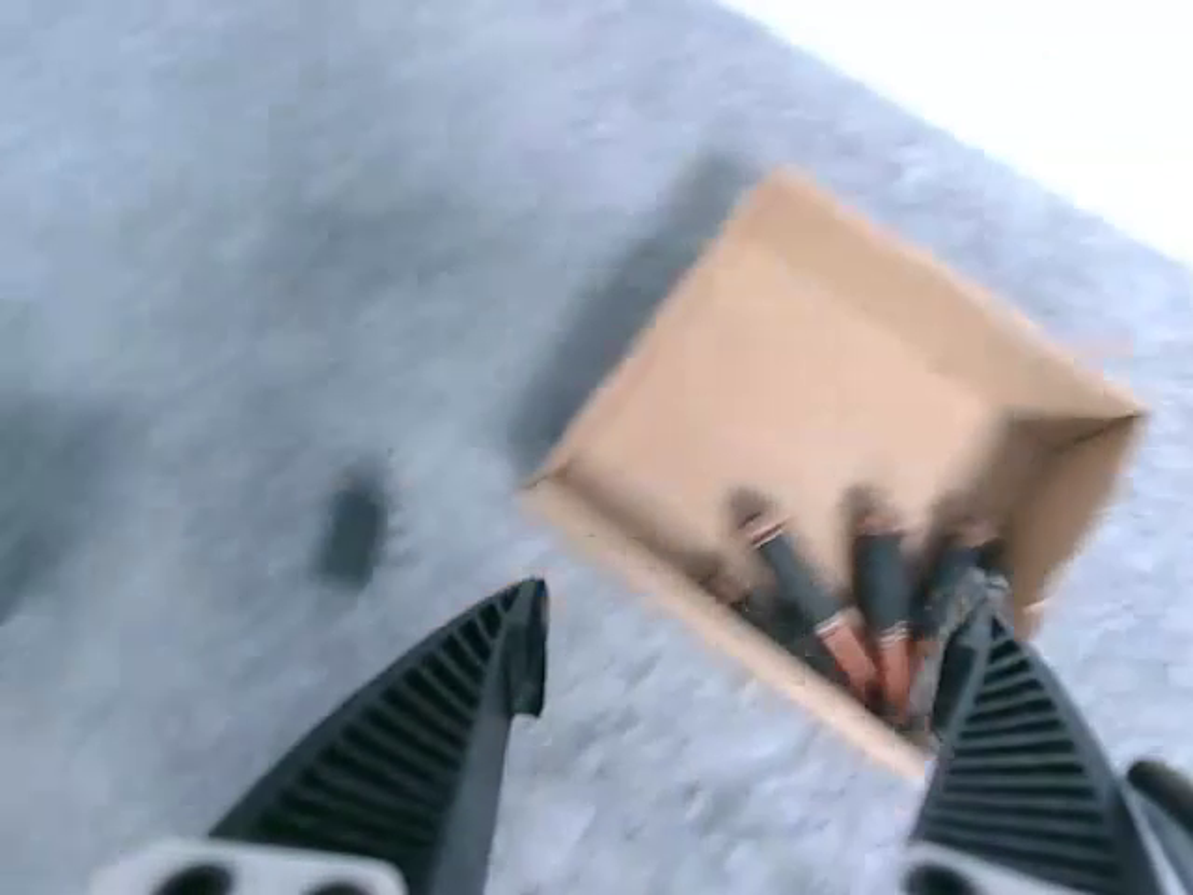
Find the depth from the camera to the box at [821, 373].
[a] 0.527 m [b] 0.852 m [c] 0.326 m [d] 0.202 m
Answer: [c]
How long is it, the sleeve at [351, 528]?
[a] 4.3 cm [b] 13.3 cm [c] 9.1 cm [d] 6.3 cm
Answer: [a]
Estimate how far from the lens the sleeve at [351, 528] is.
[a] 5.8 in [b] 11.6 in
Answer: [b]
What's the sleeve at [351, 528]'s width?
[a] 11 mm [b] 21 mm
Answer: [b]
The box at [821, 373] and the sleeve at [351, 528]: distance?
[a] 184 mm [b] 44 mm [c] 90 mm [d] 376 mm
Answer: [a]
